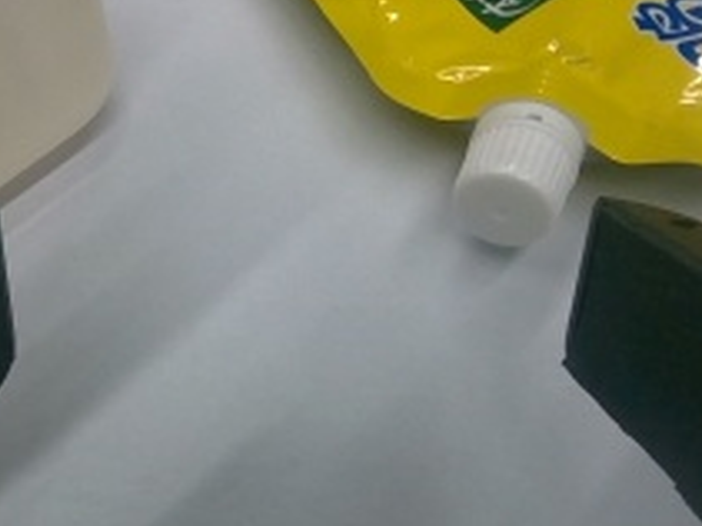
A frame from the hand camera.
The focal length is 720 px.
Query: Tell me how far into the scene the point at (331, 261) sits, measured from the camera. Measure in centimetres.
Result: 15.0
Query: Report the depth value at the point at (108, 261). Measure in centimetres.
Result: 15.0
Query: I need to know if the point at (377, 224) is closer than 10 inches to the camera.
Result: yes
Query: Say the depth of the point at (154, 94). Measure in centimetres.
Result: 18.2
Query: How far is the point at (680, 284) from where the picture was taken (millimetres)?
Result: 85
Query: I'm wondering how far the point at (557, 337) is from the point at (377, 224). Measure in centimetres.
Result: 4.2
